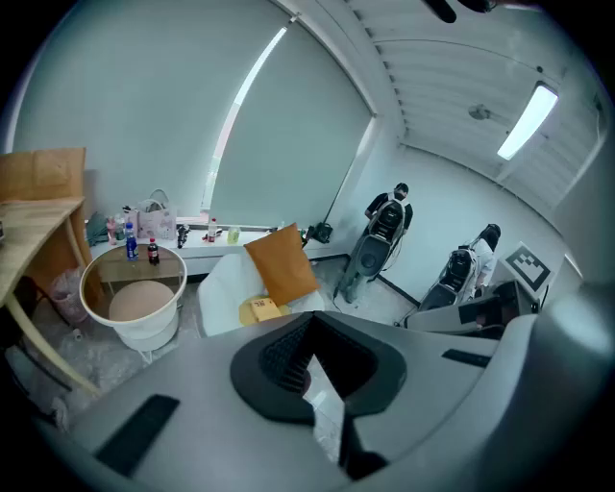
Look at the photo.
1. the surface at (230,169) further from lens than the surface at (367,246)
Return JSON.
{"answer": false}
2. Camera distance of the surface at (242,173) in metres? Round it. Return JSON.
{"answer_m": 1.13}
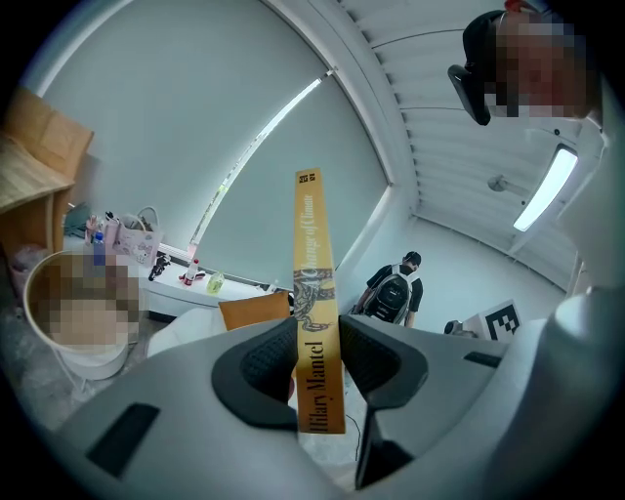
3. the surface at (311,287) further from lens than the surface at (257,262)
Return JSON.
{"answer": false}
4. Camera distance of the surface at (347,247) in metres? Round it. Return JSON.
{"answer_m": 2.11}
